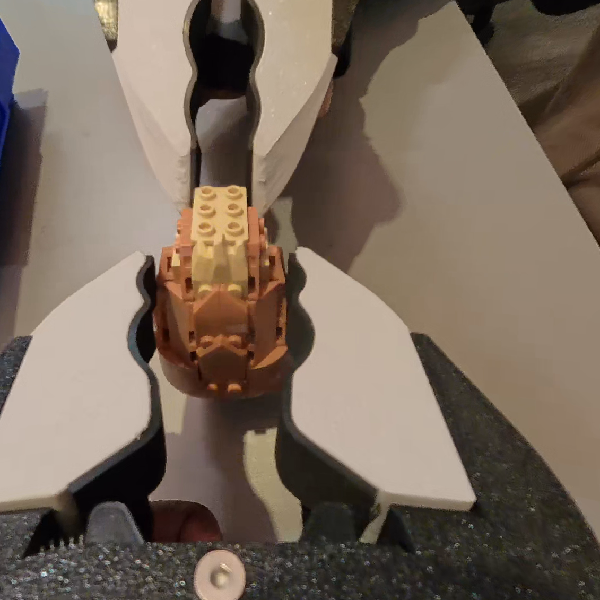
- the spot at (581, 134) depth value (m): 0.260
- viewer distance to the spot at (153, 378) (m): 0.079
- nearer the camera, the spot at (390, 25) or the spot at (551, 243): spot at (551, 243)
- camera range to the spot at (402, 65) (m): 0.276
